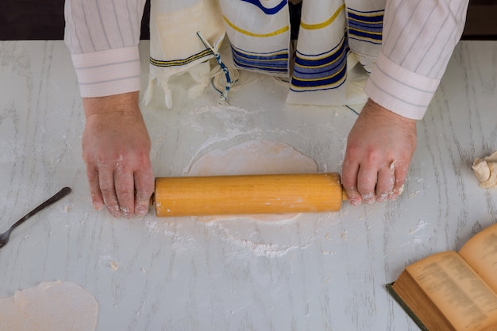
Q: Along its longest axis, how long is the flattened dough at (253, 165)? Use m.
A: approximately 0.18 metres
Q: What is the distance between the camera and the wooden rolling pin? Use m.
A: approximately 1.32 metres
